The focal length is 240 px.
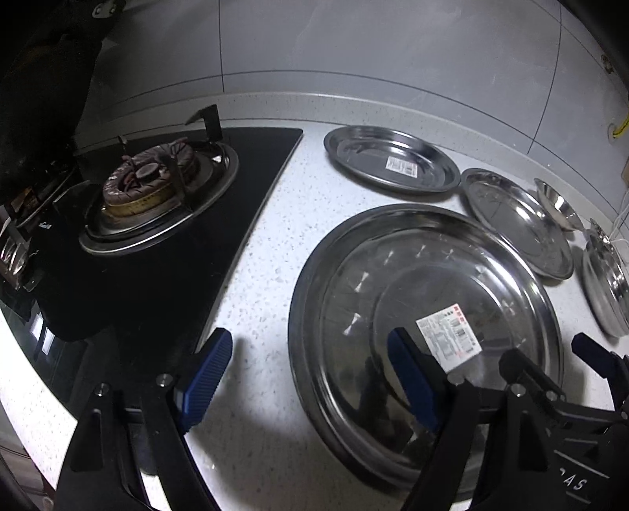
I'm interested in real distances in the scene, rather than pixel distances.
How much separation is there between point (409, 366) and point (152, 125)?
0.562 m

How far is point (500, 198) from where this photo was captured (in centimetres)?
22.3

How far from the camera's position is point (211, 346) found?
0.090 meters

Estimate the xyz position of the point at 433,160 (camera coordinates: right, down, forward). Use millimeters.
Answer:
(161, -136, 270)

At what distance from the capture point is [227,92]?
0.324 metres

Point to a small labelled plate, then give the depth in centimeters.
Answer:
[391, 163], 25.1 centimeters

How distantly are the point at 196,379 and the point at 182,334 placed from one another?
43 mm

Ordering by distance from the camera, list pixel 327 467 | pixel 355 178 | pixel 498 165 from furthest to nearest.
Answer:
pixel 498 165, pixel 355 178, pixel 327 467

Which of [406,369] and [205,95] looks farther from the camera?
[205,95]

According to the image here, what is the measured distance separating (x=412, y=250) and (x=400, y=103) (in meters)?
0.306

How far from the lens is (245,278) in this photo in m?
0.140

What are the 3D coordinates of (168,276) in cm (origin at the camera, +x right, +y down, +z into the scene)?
(-8.6, 0.8, 12.7)

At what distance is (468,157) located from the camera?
0.315 metres

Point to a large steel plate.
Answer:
[425,307]

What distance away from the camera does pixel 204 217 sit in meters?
0.164

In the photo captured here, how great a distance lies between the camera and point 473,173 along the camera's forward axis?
0.239m

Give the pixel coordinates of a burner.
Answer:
[157, 185]

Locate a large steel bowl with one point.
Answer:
[606,291]

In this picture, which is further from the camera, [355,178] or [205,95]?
[205,95]

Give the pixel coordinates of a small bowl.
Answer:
(556, 204)

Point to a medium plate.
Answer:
(519, 222)

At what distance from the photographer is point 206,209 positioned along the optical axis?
17.1 cm

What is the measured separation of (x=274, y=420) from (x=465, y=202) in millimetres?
263
